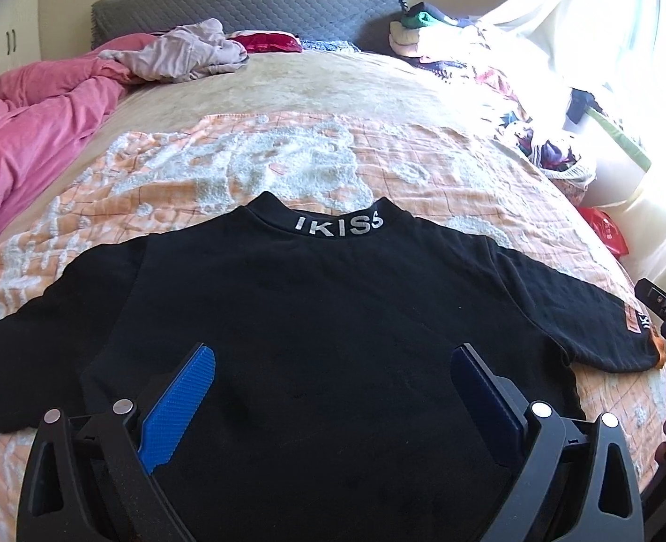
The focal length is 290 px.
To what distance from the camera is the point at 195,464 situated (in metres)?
0.132

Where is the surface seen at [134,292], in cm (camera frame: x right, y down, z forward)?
(-16.3, 1.8, 19.7)

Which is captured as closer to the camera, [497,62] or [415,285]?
[415,285]

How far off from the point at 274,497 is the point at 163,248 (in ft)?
0.718

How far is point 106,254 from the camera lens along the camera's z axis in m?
0.205

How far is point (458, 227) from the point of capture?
0.330 metres

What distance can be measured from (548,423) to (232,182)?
13.94 inches

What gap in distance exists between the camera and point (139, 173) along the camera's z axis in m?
0.322

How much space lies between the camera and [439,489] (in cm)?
13.6

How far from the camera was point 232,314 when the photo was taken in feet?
0.679

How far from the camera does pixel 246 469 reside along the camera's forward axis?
0.450 feet

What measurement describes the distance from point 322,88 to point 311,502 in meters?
0.835

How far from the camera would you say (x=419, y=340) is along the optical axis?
0.715ft

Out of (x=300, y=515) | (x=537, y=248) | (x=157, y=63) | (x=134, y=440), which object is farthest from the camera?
(x=157, y=63)

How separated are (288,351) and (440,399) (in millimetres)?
118

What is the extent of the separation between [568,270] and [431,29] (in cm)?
156.5

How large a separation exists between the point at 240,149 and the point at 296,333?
0.303m

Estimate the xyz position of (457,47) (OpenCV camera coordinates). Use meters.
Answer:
(0.690, -1.228, 1.123)

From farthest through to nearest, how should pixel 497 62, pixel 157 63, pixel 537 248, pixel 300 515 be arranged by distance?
pixel 497 62 > pixel 157 63 > pixel 537 248 > pixel 300 515

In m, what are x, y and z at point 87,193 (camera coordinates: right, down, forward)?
(-0.343, -0.107, 0.283)

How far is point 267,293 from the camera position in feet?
0.731

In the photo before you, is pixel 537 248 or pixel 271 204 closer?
pixel 271 204

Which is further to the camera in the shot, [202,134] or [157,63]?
[157,63]
